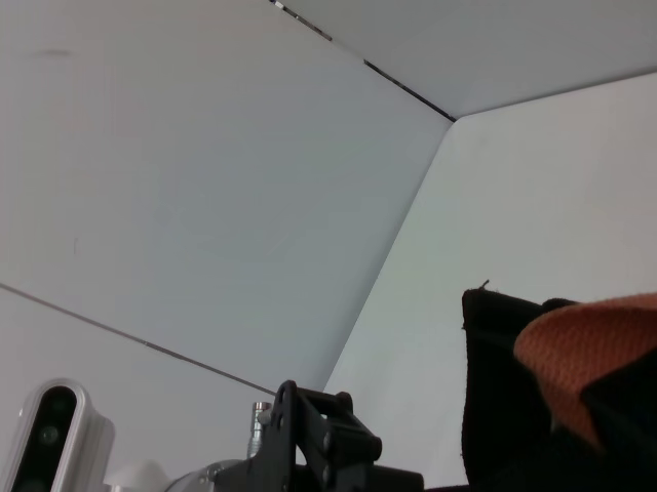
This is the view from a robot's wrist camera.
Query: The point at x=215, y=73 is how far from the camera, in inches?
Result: The depth is 27.6 inches.
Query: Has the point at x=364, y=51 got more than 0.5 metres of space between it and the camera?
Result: yes
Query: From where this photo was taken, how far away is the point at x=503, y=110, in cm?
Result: Maybe 69.2 centimetres.
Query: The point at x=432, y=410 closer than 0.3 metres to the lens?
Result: no
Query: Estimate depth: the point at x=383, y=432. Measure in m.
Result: About 0.607 metres from the camera.
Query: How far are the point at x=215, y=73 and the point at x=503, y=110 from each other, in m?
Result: Somewhere around 0.324 metres.
